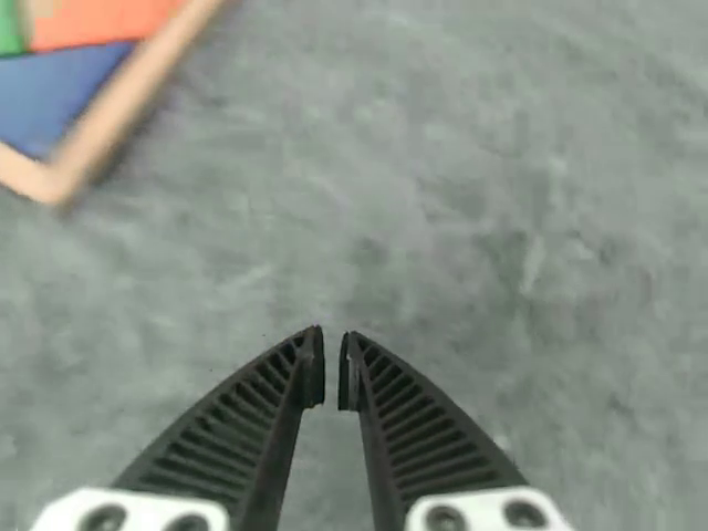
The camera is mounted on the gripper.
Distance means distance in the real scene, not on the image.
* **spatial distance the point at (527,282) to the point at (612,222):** 0.046 m
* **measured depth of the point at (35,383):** 0.147 m
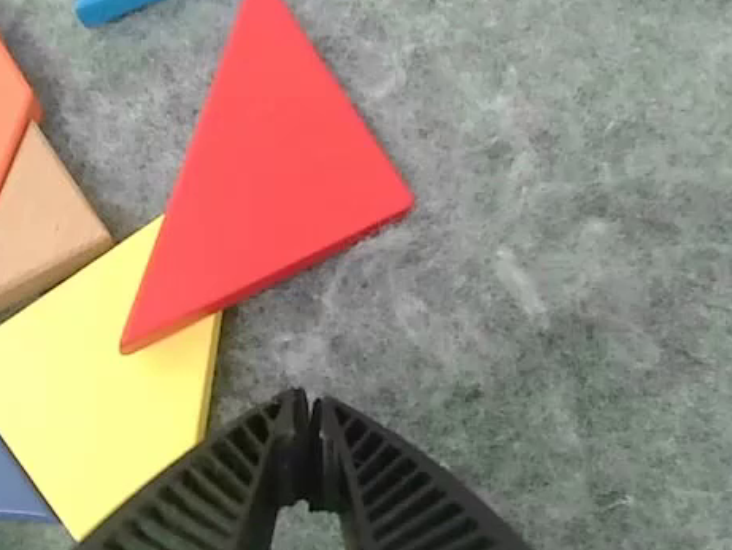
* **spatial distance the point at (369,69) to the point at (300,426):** 0.092 m
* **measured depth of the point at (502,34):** 0.179 m
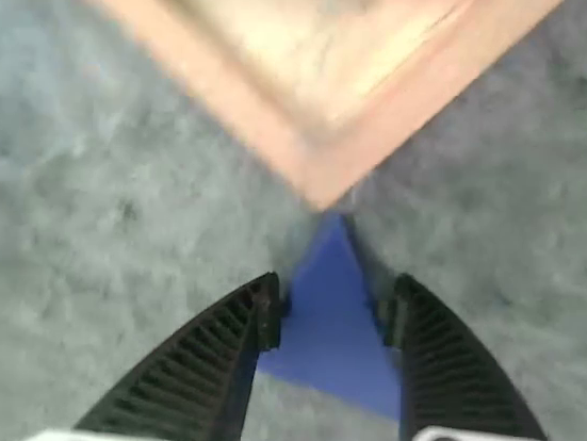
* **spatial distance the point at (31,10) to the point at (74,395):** 0.103 m
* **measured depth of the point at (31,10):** 0.104 m
